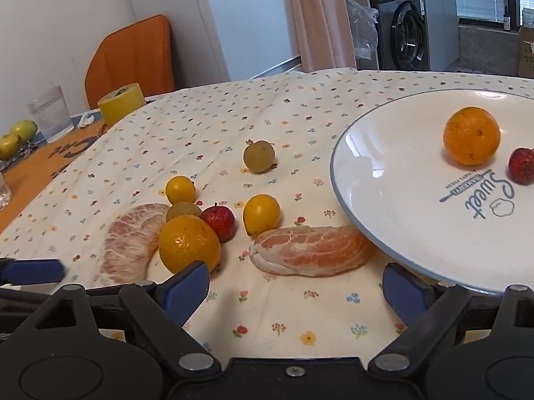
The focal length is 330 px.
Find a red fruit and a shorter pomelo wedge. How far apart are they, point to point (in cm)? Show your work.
Red fruit: pixel (524, 165), depth ≈ 18.9 cm
Shorter pomelo wedge: pixel (311, 251), depth ≈ 17.2 cm
Difference across the image ≈ 15.6 cm
Depth difference = 18.9 − 17.2 = 1.7 cm
Distance = √(difference across the image² + depth difference²) = √(15.6² + 1.7²) = 15.7 cm
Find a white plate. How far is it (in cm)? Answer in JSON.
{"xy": [410, 231], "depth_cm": 18.5}
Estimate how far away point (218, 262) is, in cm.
20.5
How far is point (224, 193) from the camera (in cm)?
26.5
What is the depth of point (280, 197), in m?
0.244
